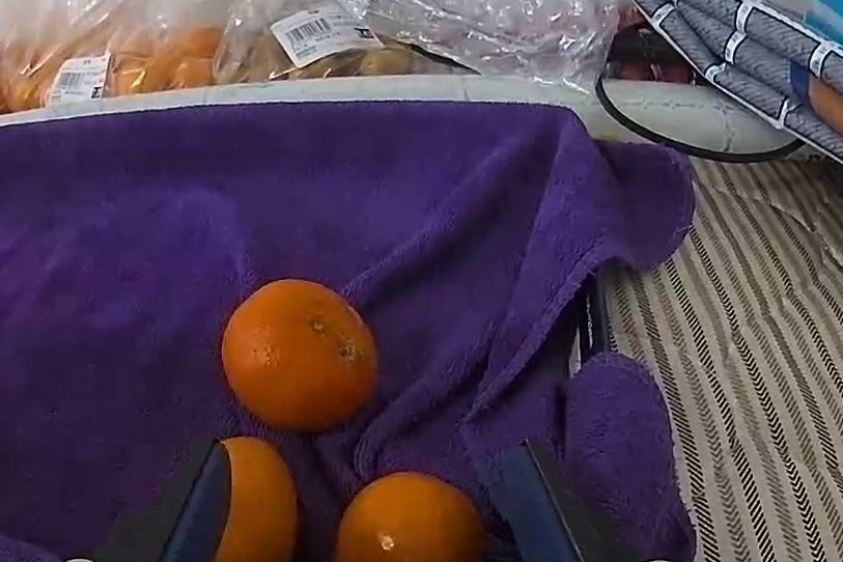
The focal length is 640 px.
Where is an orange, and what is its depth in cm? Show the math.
Location: (302, 367)
Edges: (243, 302), (355, 414)
Span in the image = sqrt((355 - 243)^2 + (414 - 302)^2) = 158 px
Physical span ≈ 4.1 cm
Distance from the camera = focal length * physical span / span in the image = 640 * 4.1 / 158 = 16.6 cm
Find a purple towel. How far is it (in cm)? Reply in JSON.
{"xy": [77, 263], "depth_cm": 24.6}
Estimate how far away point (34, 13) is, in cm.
39.7
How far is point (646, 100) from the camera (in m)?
0.26
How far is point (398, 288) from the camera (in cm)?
20.6
